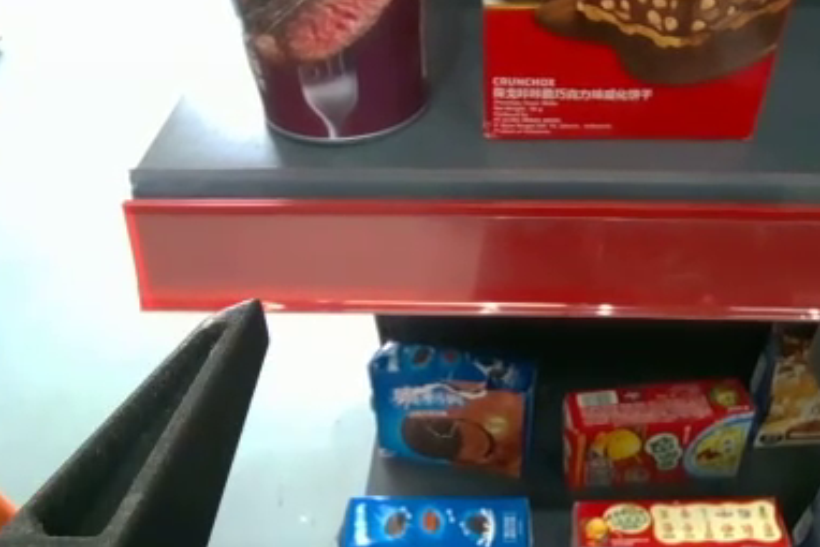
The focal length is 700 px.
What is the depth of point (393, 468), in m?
0.646
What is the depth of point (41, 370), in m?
1.624
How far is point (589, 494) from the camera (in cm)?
61.2
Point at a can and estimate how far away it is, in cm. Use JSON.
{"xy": [333, 26], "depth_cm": 22.7}
